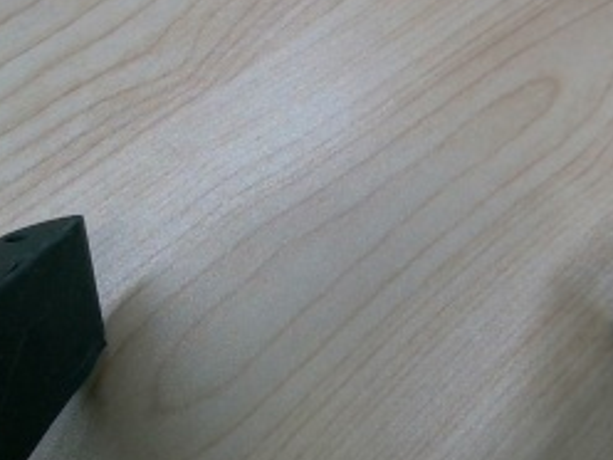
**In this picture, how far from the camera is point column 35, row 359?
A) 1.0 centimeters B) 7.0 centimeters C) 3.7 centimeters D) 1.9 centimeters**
B) 7.0 centimeters

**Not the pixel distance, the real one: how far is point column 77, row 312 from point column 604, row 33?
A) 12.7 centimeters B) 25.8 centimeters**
A) 12.7 centimeters

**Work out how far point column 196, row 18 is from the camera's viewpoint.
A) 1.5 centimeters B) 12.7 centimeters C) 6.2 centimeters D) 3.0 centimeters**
B) 12.7 centimeters

